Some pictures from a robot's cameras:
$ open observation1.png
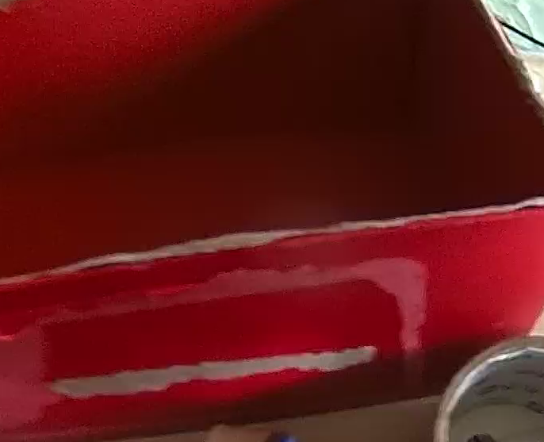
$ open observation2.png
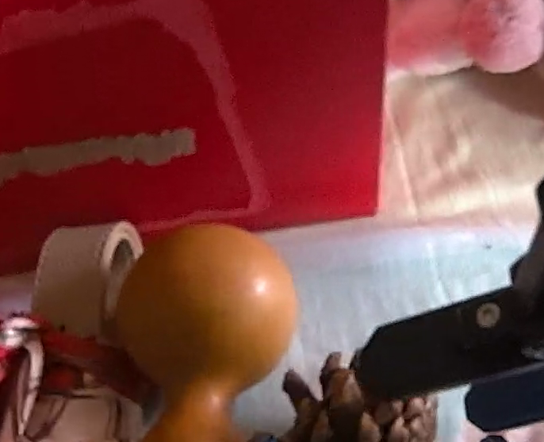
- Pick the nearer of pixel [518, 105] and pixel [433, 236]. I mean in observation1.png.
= pixel [433, 236]
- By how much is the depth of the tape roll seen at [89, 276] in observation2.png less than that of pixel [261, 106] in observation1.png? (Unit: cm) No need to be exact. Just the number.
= 13
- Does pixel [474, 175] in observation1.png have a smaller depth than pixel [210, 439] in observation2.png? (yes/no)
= no
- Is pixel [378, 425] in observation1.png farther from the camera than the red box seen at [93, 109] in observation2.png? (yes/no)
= yes
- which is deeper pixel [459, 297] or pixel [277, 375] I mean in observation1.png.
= pixel [277, 375]
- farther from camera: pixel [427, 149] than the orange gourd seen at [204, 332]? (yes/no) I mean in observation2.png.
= yes
